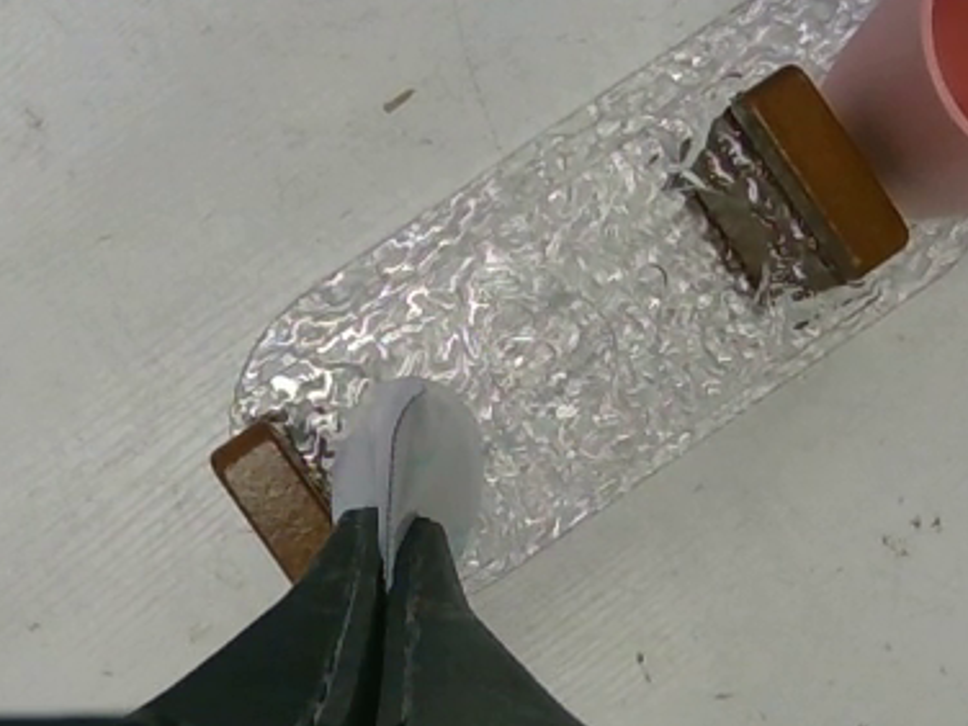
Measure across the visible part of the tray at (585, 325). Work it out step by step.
Actual size ≈ 11.9 cm
Edges: (515, 150), (706, 437)
Size in the image = sqrt((706 - 515)^2 + (437 - 150)^2) = 345 px
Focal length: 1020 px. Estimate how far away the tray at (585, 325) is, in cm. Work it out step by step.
Distance from the camera = focal length * actual size / size in the image = 1020 * 11.9 / 345 = 35.2 cm
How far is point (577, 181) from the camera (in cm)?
34.9
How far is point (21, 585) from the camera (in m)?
0.343
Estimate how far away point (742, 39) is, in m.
0.352
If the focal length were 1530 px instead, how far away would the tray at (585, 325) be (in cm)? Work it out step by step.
Distance from the camera = focal length * actual size / size in the image = 1530 * 11.9 / 345 = 52.8 cm
